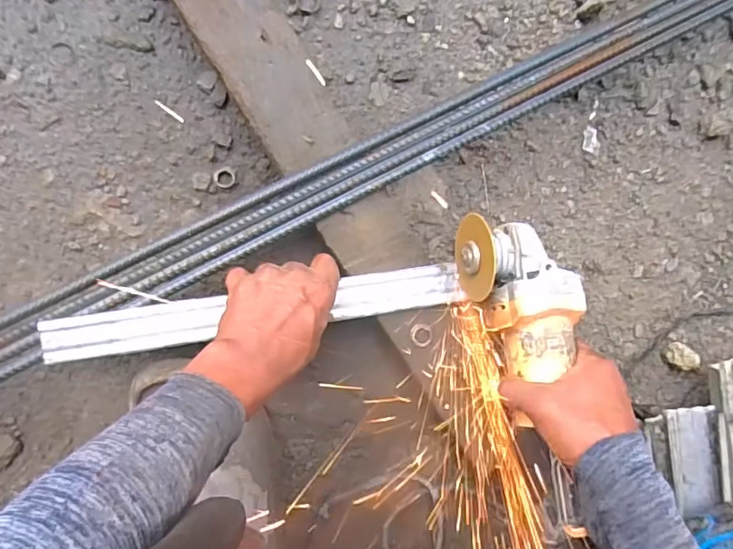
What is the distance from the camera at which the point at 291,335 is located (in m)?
0.400

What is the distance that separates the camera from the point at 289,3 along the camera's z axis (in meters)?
0.509

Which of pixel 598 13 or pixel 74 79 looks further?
pixel 598 13

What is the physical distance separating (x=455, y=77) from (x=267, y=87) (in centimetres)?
20.7

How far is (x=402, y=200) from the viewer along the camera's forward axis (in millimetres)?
545

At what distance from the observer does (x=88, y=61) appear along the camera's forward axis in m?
0.486

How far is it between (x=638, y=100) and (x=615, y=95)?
27 mm

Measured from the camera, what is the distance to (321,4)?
1.691 ft

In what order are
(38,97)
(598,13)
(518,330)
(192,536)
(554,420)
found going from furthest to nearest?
(598,13), (38,97), (518,330), (554,420), (192,536)

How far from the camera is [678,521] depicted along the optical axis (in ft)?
1.130

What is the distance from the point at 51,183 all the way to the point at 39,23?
0.146 meters

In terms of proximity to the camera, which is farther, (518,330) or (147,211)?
(147,211)

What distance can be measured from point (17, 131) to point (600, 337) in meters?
0.636

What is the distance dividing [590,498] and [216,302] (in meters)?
0.334

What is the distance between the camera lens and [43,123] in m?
0.486

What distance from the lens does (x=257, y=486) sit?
480 millimetres

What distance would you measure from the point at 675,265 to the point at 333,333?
1.299ft

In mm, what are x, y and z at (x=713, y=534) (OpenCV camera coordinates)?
(327, 245, 499)

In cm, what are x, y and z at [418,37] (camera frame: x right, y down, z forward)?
(5.2, -24.3, 53.5)

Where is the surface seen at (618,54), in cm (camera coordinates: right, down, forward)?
(24.0, -20.9, 50.2)

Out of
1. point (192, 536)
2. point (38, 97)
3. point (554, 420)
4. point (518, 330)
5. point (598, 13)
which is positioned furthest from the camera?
point (598, 13)

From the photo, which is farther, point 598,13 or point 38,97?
point 598,13

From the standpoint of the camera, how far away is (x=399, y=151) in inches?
18.58
